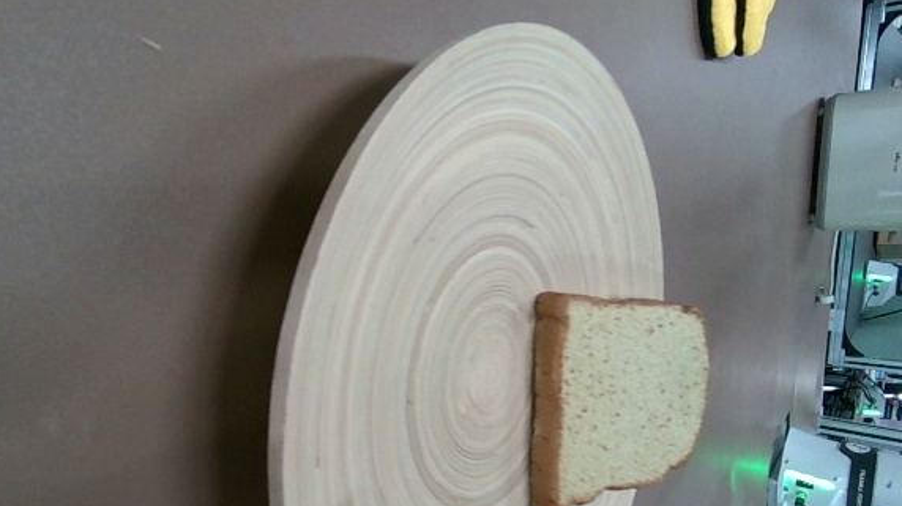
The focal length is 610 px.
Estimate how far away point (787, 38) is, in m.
0.83
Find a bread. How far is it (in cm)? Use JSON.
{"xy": [620, 366], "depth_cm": 33.5}
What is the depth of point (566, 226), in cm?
31.8
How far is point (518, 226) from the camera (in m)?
0.29
